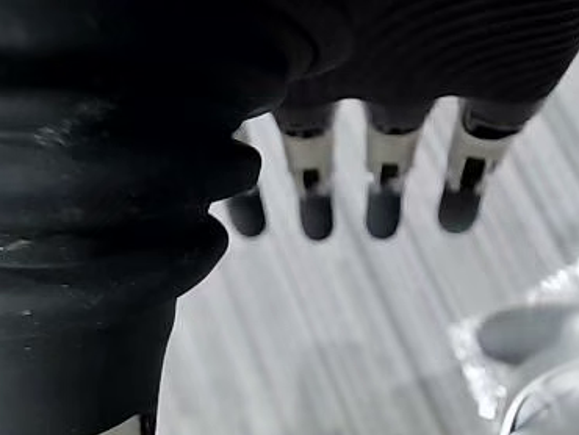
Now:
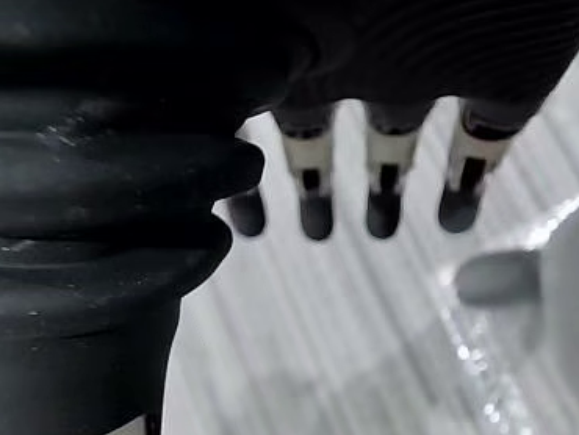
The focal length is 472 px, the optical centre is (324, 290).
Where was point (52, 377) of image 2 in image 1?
on the gripper
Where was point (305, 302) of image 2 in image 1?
[330, 354]
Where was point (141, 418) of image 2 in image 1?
on the gripper
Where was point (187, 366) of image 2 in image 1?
[223, 411]
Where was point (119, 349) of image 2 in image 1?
on the gripper
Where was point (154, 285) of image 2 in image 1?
on the gripper
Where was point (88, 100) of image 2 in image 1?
on the gripper
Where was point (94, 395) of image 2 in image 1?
on the gripper
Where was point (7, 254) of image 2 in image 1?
on the gripper
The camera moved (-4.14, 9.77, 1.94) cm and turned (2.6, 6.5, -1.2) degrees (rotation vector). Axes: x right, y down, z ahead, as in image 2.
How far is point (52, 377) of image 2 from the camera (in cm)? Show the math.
Match in image 1: it moves with the camera, so can't triangulate
Depth ≈ 6.0 cm
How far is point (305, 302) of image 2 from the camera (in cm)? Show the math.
Match in image 1: (330, 354)
Lens distortion: small
Without the rotation = (330, 354) rotated by (-2.6, -6.5, 1.2) degrees = (275, 376)
Parallax in y = 376 − 302 = 74 px
Pixels from centre = 376 − 290 = 86 px
Depth = (focal length × move down − pixels from centre × move ahead) ÷ parallax = (472 × 9.77 − 86 × 1.94) ÷ 74 = (4611.44 − 166.84) ÷ 74 = 4444.6 ÷ 74 = 60.1 cm
